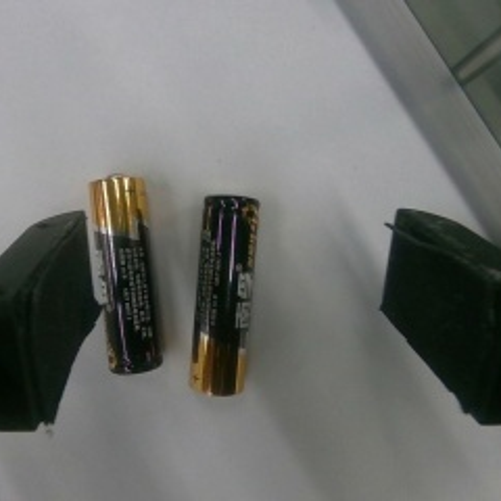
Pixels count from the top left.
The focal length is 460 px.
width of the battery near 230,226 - 0.5 inches
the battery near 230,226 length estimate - 1.9 inches
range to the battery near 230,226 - 4.3 inches
